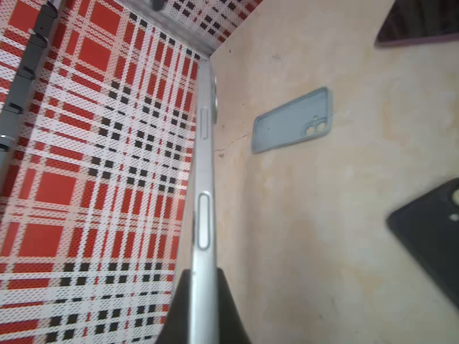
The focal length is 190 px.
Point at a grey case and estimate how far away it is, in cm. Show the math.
Position in the image: (300, 121)
Opposite edges: (253, 129), (331, 109)
Apparent size = sqrt((331 - 253)^2 + (129 - 109)^2) = 81 px
Real size ≈ 14.5 cm
Distance from the camera = focal length * real size / apparent size = 190 * 14.5 / 81 = 34.0 cm
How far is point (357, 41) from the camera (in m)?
0.27
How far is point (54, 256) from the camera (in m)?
0.46
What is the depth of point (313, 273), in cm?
25.5
